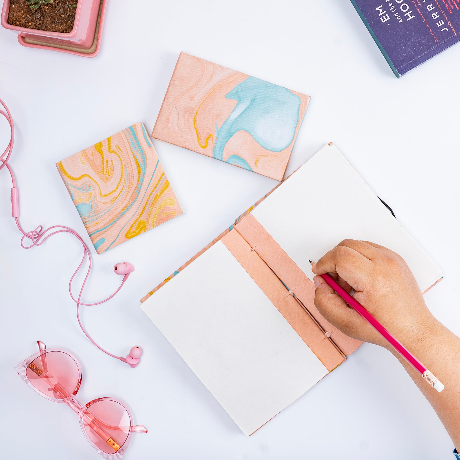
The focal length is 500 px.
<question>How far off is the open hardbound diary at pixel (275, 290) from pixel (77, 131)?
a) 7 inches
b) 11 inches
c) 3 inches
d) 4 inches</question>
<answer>b)</answer>
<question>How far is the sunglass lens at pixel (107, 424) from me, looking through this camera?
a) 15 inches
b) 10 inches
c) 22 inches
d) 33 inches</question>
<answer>c)</answer>
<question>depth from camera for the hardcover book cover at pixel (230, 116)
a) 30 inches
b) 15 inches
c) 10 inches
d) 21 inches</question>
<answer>d)</answer>
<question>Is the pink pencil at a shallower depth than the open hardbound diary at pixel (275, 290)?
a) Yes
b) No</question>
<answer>a)</answer>
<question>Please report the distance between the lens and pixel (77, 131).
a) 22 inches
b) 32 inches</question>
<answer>a)</answer>
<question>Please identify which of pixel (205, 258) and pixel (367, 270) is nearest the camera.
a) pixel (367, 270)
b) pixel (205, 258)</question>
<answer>a)</answer>
